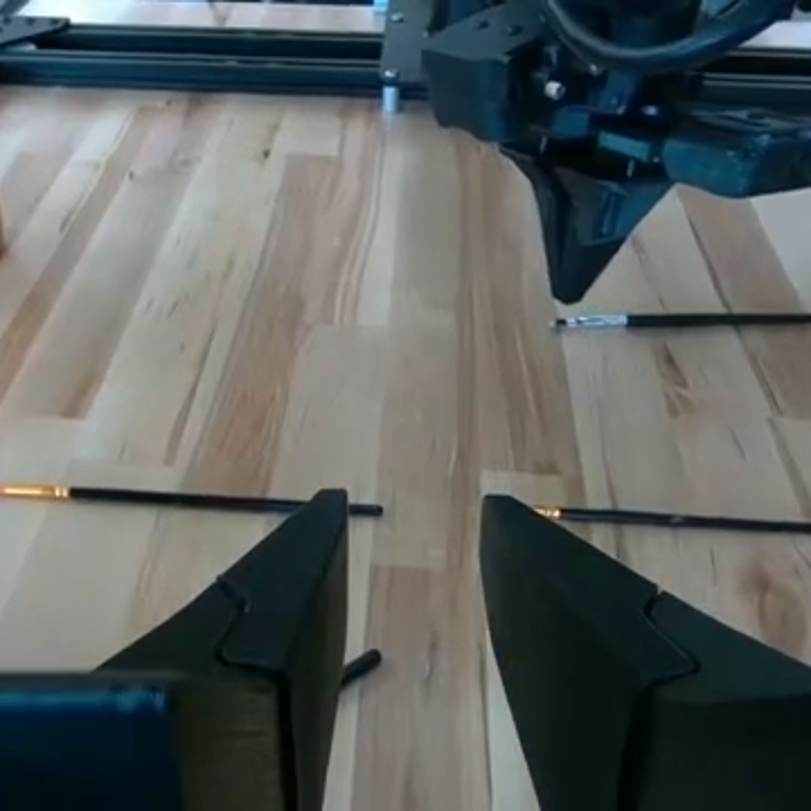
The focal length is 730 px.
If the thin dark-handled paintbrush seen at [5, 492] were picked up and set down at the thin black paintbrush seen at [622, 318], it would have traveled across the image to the right.
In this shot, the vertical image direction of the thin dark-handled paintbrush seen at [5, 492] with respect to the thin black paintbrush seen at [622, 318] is down.
